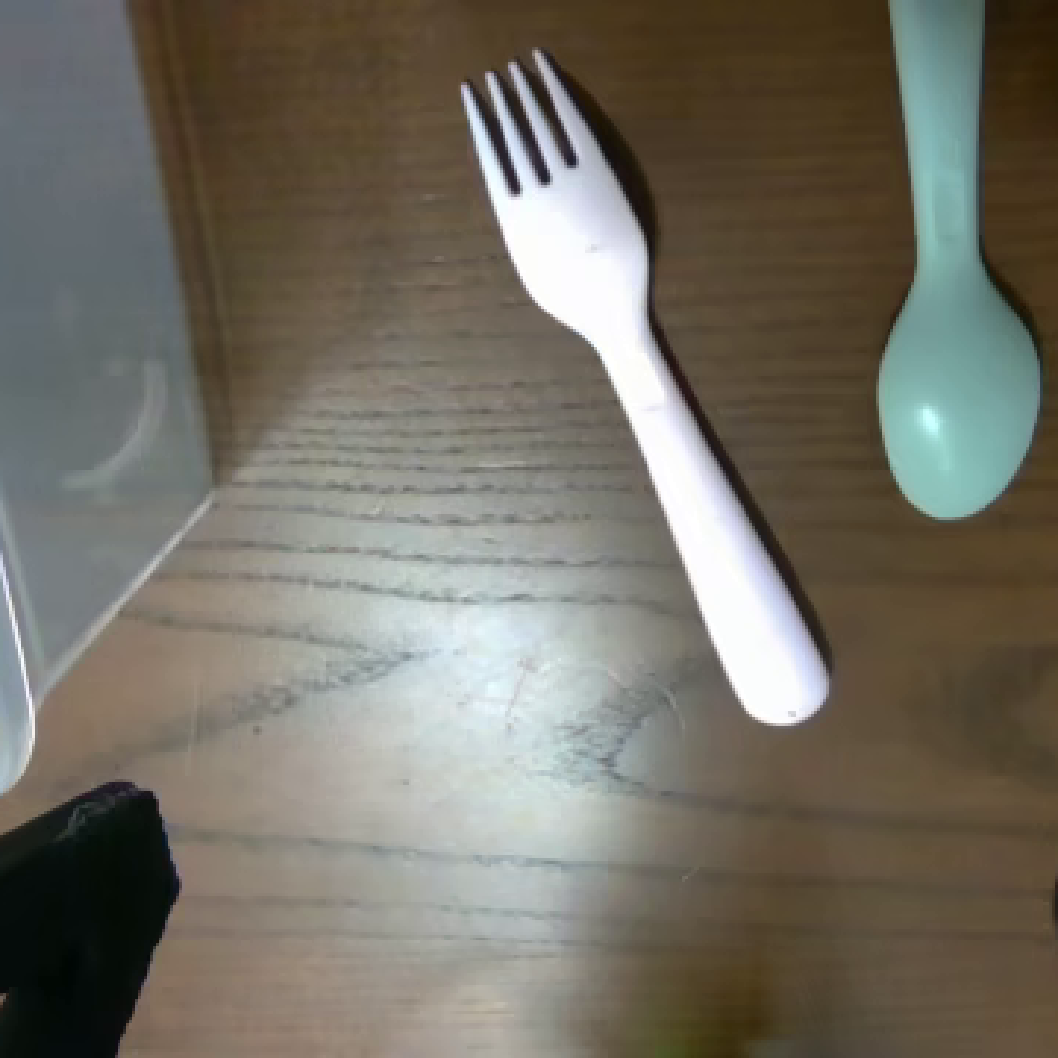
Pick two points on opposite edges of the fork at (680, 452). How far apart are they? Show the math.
Actual size ≈ 15.6 cm
Edges: (491, 74), (811, 712)
Size in the image = √((811 − 491)² + (712 − 74)²) = 714 px
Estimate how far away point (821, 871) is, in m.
0.25
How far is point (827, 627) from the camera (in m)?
0.23
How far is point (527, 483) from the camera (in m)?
0.22
